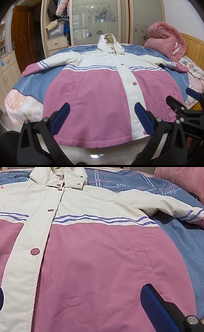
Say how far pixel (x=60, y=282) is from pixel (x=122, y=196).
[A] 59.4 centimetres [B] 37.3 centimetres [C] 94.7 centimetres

B

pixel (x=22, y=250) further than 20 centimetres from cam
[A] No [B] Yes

B

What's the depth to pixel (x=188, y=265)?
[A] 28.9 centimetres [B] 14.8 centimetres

A

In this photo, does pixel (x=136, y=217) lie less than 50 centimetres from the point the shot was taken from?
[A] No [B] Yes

B

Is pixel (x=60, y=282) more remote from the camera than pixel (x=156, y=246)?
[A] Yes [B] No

B

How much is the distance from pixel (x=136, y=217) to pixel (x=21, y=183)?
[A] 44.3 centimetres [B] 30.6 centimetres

A

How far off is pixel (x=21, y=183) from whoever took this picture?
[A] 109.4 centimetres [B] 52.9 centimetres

B

